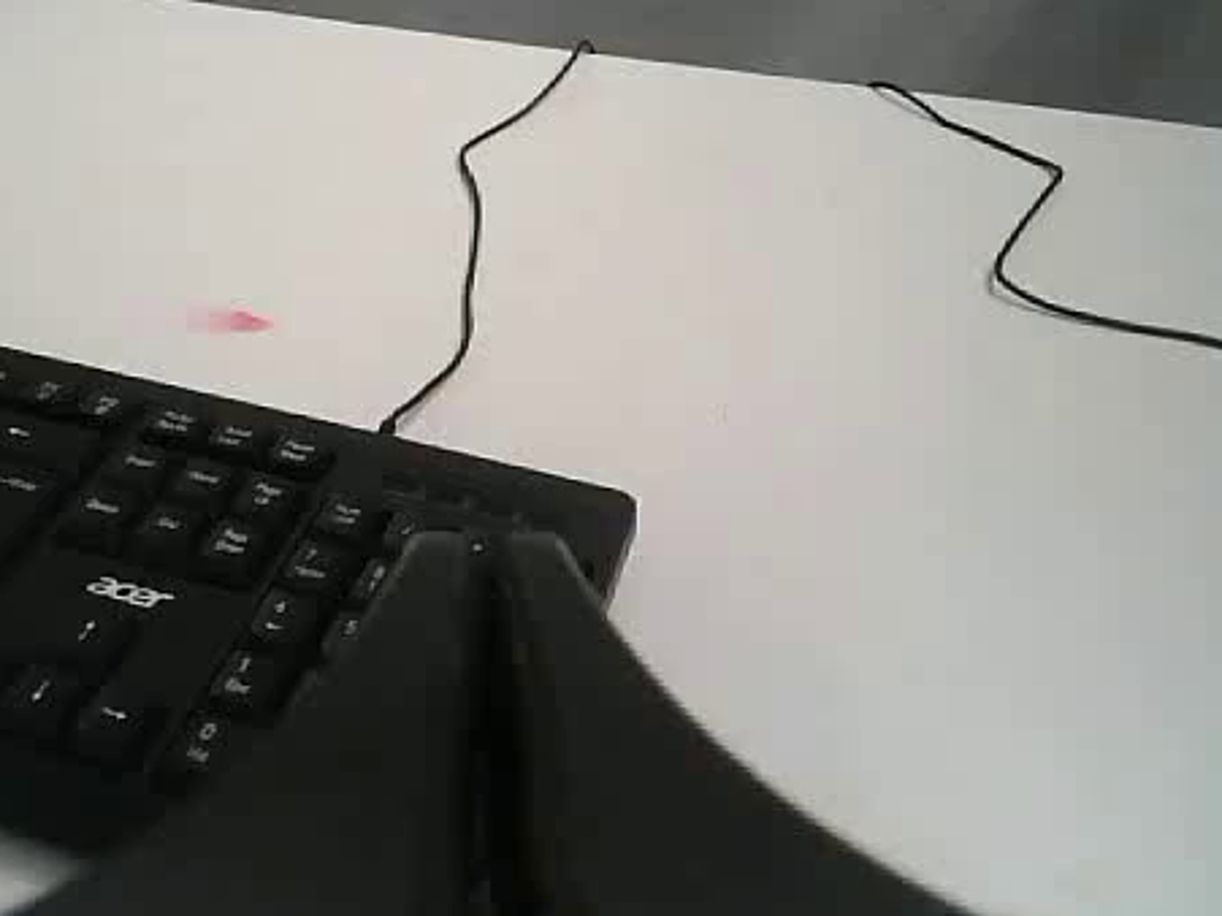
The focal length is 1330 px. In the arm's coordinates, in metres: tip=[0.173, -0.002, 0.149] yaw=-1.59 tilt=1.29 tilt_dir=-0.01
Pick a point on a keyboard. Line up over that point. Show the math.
Keyboard: pixel (9, 586)
Going straight down, the gripper lands: below the image
Offset right in the image ≈ -0.112 m
Offset up in the image ≈ 0.154 m
Image right, in the arm's axes = (cos(yaw), sin(yaw)) = (cos(-1.59), sin(-1.59)) = (-0.019, -1.000)
Image up, in the arm's axes = (-sin(yaw), cos(yaw)) = (1.000, -0.019)
Move = offset right * image right + offset up * image up = -0.112 * (-0.019, -1.000) + 0.154 * (1.000, -0.019) = (0.156, 0.109) m
Target = tip + move = (0.173, -0.002) + (0.156, 0.109) = (0.329, 0.107) m
Length of the move = sqrt(0.156^2 + 0.109^2) = 0.190 m
Lined up before the move (within 0.02 m)? 0.190 >= 0.02, so no
